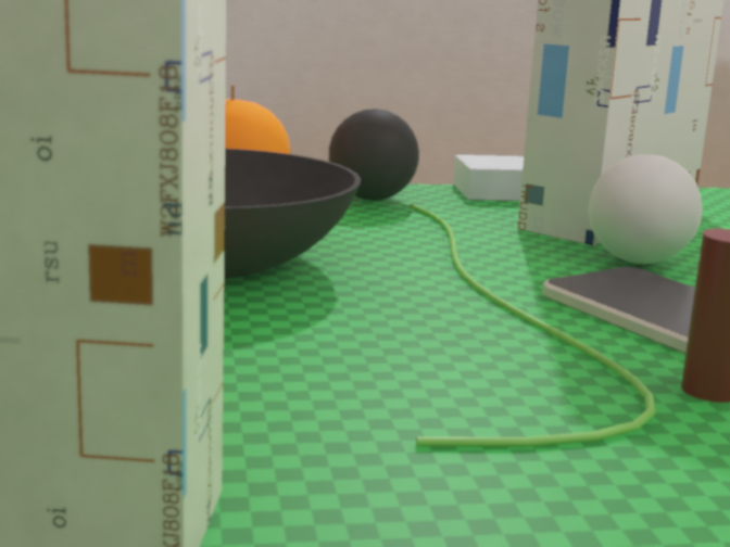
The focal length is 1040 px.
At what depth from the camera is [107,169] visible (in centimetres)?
25.0

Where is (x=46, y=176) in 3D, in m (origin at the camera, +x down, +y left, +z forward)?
(-0.024, 0.077, 0.251)

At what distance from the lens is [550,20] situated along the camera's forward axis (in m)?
0.655

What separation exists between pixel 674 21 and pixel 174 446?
1.740 feet

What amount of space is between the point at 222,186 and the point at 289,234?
0.744 feet

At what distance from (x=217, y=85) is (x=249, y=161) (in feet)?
1.224

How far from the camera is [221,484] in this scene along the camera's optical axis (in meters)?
0.332

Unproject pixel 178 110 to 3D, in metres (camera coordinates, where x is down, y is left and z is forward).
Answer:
(-0.039, 0.044, 0.245)

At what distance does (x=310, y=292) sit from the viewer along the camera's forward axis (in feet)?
1.784

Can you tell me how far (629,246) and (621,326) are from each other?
0.109m

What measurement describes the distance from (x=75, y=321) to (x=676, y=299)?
35.9 centimetres

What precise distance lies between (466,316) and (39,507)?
0.281m

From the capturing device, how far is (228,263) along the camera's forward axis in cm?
53.1

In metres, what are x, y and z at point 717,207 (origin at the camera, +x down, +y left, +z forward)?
(-0.050, -0.269, 0.798)

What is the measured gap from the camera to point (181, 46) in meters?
0.240

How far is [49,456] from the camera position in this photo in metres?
0.272

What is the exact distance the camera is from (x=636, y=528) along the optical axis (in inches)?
12.82

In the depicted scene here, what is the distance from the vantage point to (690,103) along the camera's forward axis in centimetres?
73.5
